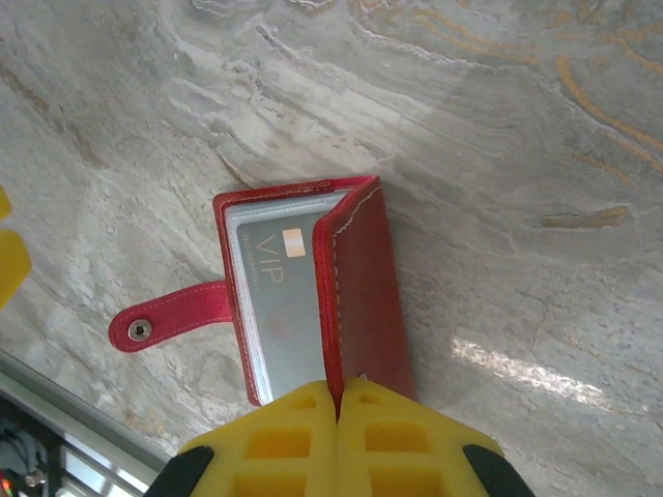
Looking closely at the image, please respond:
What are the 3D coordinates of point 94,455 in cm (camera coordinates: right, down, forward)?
(-17.0, 14.8, 28.7)

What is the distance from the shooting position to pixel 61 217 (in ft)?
0.794

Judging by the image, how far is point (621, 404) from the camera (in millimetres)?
134

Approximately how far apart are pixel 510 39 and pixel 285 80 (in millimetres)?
82

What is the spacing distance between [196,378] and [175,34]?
172 millimetres

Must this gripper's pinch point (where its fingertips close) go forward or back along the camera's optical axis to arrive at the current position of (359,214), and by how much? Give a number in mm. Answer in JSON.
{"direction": "forward", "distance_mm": 31}

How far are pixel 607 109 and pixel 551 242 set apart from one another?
0.043 meters

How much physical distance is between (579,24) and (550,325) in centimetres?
9.5

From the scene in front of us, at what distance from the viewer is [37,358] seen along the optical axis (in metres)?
0.290

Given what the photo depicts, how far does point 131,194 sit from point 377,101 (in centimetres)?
14.1

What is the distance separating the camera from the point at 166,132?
19.3cm

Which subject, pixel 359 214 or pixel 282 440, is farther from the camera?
pixel 359 214

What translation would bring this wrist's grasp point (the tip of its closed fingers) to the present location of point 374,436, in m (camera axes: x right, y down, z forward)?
(0.006, -0.002, -0.022)

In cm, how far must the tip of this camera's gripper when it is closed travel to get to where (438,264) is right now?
7.5

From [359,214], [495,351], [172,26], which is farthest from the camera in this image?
[172,26]

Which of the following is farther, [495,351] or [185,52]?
[185,52]

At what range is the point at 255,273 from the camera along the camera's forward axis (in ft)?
0.551

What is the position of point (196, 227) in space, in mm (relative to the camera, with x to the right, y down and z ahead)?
(-67, -11, 197)

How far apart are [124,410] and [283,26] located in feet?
0.801

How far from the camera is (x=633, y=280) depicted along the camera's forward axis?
125 mm

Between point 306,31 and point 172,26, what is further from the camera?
point 172,26

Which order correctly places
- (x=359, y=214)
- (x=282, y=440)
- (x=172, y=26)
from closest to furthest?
(x=282, y=440) → (x=359, y=214) → (x=172, y=26)

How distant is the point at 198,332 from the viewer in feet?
0.700

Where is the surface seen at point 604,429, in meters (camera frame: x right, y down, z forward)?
(0.094, 0.062, 0.138)

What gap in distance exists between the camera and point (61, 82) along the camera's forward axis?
0.216 metres

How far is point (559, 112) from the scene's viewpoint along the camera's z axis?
12.4cm

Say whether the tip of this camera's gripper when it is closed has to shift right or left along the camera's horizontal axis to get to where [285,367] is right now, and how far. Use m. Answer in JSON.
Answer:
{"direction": "left", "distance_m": 0.021}
